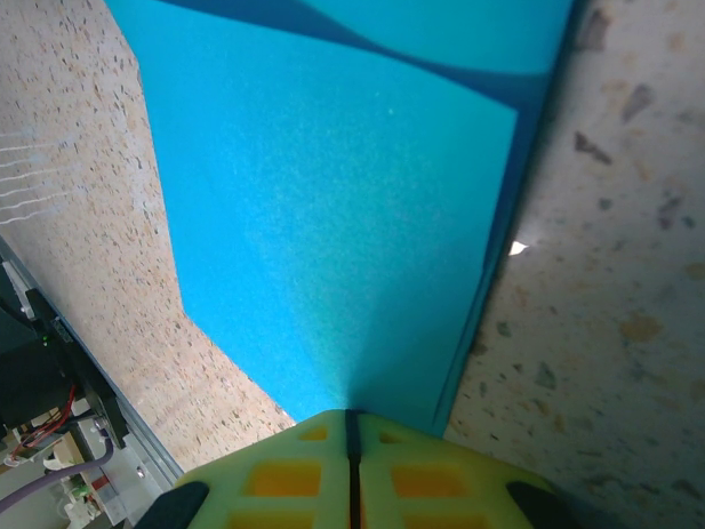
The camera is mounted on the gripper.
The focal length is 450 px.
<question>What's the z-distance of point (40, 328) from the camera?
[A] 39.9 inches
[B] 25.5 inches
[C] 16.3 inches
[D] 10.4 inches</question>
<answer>C</answer>
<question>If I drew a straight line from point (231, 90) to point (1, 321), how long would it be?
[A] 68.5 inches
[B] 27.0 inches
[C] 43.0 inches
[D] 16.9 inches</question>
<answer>D</answer>
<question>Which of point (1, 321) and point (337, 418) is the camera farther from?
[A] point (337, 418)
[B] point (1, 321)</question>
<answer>B</answer>
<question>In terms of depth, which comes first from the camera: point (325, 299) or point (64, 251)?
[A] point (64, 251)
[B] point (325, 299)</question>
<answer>B</answer>
